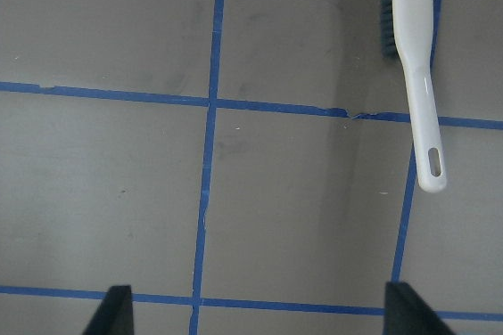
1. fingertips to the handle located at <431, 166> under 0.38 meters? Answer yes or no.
yes
